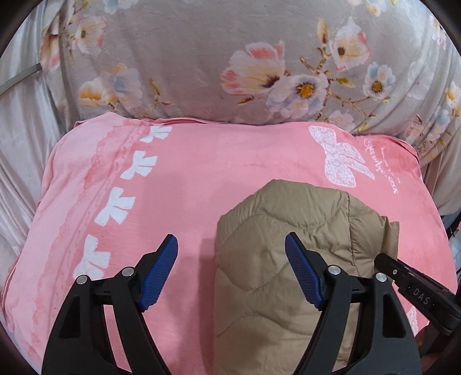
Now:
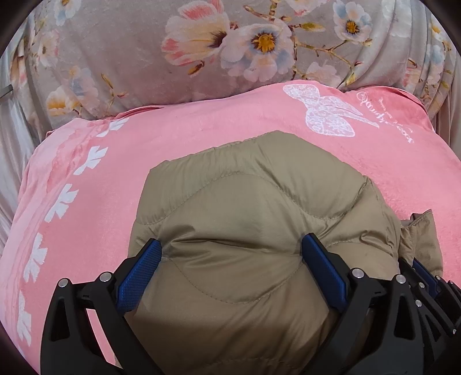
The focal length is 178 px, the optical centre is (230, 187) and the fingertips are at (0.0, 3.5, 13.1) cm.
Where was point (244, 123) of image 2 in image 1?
[284, 167]
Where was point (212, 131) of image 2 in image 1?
[260, 168]
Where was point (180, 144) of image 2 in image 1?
[235, 173]
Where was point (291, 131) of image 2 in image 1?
[315, 179]
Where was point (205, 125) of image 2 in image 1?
[254, 161]
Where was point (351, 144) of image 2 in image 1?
[351, 192]
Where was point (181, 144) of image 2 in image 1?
[236, 174]
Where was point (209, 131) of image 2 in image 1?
[257, 168]
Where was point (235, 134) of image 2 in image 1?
[277, 174]
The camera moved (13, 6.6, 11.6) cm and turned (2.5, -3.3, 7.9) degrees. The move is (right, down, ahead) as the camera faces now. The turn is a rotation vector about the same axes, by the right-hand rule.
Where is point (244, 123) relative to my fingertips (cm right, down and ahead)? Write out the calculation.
Match in image 1: (284, 167)
Lens distortion: small
Without the rotation = (284, 167) rotated by (-2.5, 3.3, -7.9) degrees = (292, 166)
Disparity in x = 292 − 244 = 48 px
Pixels from centre = 292 − 230 = 62 px
Depth = (focal length × move right − pixels from centre × move ahead) ÷ disparity = (178 × 13 − 62 × 11.6) ÷ 48 = (2314 − 719.2) ÷ 48 = 1594.8 ÷ 48 = 33.2 cm
Right of the camera ≈ 2.8 cm
Down from the camera ≈ -12.5 cm
From the fingertips = (right, down, depth) − fingertips = (2.8, -12.5, 33.2) − (0.0, 3.5, 13.1) = (2.8, -16.0, 20.1) cm
Is that point where the fingertips would close? no
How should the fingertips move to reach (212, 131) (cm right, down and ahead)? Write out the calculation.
Match in image 1: (260, 168)
Lens distortion: small
Without the rotation = (260, 168) rotated by (-2.5, 3.3, -7.9) degrees = (268, 171)
Disparity in x = 268 − 212 = 56 px
Pixels from centre = 268 − 230 = 38 px
Depth = (focal length × move right − pixels from centre × move ahead) ÷ disparity = (178 × 13 − 38 × 11.6) ÷ 56 = (2314 − 440.8) ÷ 56 = 1873.2 ÷ 56 = 33.5 cm
Right of the camera ≈ -3.4 cm
Down from the camera ≈ -10.9 cm
From the fingertips = (right, down, depth) − fingertips = (-3.4, -10.9, 33.5) − (0.0, 3.5, 13.1) = (-3.4, -14.4, 20.4) cm
Is that point where the fingertips would close? no
